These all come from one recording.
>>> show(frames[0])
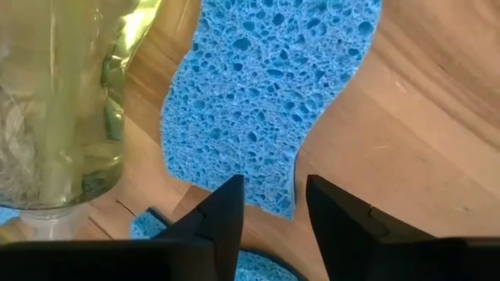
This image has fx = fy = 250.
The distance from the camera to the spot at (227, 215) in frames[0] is seven centimetres.
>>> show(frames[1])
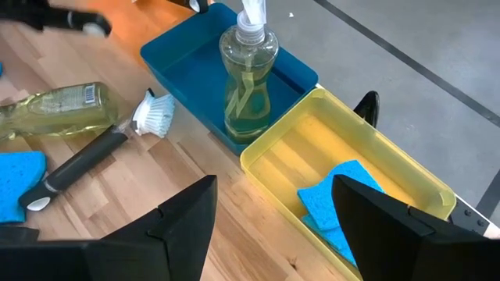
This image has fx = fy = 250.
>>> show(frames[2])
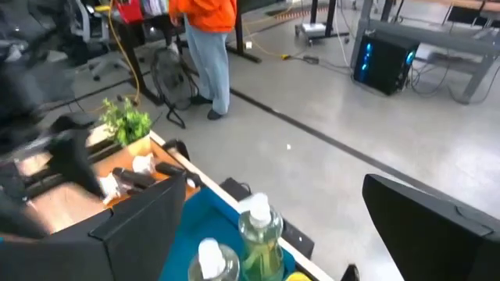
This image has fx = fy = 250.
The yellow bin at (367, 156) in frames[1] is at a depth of forty-two centimetres.
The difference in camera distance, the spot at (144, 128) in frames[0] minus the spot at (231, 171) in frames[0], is three centimetres.
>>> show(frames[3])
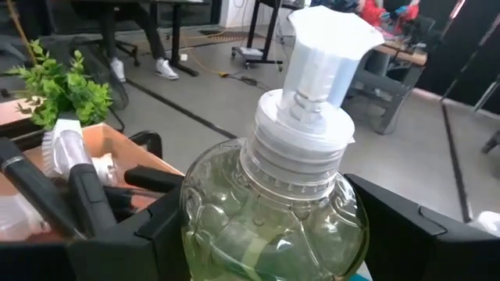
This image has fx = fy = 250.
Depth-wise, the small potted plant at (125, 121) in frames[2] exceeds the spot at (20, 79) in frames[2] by forty-six centimetres.
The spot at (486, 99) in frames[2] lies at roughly two hundred forty-four centimetres from the camera.
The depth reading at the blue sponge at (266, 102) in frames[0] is ten centimetres.
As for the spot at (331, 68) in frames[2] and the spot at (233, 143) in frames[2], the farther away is the spot at (331, 68) in frames[2].
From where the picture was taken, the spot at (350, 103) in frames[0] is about ten centimetres away.
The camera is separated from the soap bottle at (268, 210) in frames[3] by seven centimetres.
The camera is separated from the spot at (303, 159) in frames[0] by eleven centimetres.
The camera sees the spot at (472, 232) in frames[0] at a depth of ten centimetres.
